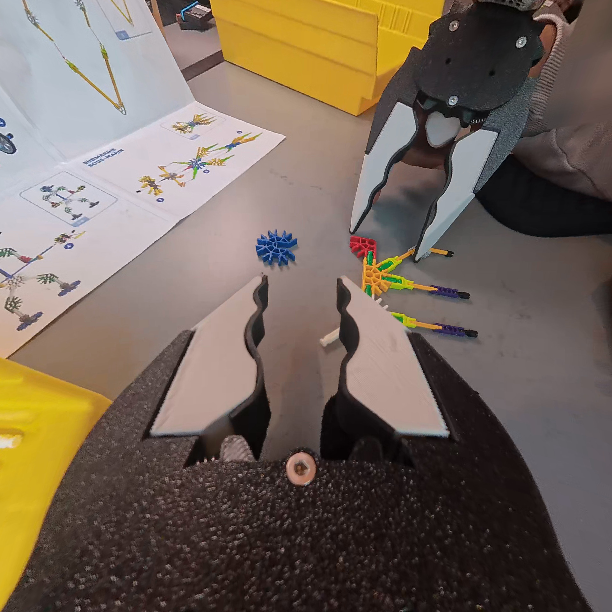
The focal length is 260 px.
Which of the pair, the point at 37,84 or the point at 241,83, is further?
the point at 241,83

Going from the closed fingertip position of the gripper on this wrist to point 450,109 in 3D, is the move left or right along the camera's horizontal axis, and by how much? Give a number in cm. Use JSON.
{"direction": "right", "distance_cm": 10.8}

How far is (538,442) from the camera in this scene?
0.164m

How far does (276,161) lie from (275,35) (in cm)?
21.3

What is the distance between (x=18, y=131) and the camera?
232mm

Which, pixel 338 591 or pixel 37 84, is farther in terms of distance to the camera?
pixel 37 84

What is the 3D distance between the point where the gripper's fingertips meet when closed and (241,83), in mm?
420

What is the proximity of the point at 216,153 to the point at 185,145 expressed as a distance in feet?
0.127

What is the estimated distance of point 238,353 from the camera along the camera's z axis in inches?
3.34

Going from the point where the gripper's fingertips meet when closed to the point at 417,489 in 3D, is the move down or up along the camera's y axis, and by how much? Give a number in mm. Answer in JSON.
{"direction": "down", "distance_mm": 50}

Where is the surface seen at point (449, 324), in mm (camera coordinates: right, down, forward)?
(114, 15, 204)

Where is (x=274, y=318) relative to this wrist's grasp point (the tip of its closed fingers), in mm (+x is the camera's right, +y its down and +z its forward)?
(-24, 24, 42)

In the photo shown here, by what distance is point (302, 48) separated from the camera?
1.139ft

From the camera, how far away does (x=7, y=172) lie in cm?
23.4

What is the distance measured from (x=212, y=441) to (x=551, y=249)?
34.6 centimetres

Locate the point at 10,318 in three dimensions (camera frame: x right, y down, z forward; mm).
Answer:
(-203, 9, 176)

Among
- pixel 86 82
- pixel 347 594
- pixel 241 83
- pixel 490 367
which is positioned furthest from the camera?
pixel 241 83

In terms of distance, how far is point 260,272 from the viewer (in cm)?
21.6

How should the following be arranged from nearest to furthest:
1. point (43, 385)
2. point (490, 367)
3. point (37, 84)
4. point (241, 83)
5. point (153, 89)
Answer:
point (43, 385)
point (490, 367)
point (37, 84)
point (153, 89)
point (241, 83)

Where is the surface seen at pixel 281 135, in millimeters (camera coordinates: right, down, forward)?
(-31, -217, 327)

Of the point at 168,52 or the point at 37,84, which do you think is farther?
the point at 168,52

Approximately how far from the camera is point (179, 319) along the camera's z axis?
0.187 metres

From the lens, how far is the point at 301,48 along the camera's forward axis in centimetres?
34.7

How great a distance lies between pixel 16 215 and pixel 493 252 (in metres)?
0.435

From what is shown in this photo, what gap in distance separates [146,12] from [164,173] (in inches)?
7.60

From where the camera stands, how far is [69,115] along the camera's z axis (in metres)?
0.257

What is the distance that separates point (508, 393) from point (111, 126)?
45.3 cm
